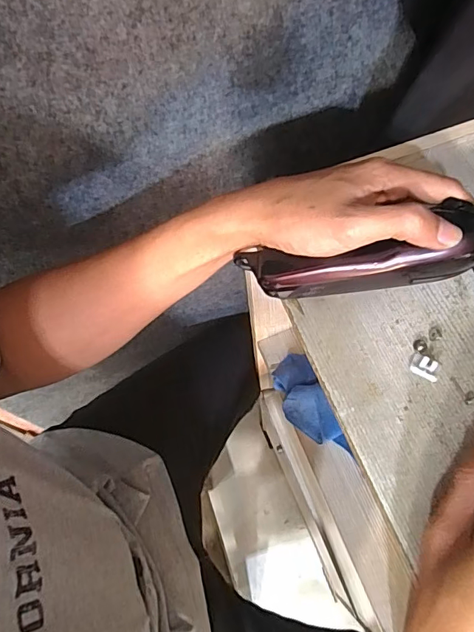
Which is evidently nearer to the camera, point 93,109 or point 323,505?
point 93,109

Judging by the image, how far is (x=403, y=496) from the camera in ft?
0.926

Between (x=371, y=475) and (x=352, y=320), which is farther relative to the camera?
(x=352, y=320)

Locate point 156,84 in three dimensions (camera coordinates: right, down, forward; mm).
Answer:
(-64, -189, 385)

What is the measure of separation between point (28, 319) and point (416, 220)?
294 millimetres

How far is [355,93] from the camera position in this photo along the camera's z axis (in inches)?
18.71

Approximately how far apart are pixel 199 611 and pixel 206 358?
0.342m

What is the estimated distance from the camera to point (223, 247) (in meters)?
0.327

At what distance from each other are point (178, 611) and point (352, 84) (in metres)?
0.564

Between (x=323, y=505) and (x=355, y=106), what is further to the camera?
(x=323, y=505)

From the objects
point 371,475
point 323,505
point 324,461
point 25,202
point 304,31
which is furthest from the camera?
point 323,505

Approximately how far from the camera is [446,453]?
28.9 cm

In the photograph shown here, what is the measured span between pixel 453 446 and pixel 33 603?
268 mm

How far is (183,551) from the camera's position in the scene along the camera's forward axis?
541 mm

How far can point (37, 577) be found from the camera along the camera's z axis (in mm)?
306

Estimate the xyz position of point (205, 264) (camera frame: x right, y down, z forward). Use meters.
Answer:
(-0.021, -0.037, 0.342)

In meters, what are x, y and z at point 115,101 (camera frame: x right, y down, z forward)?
(-0.097, -0.175, 0.389)

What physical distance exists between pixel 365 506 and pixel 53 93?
49.9 cm

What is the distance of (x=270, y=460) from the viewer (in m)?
1.149

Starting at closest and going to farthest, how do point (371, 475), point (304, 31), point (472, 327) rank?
point (371, 475) < point (472, 327) < point (304, 31)

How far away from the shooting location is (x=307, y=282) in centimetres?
31.3

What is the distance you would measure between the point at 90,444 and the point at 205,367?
0.693 ft

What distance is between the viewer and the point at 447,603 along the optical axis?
0.700 feet
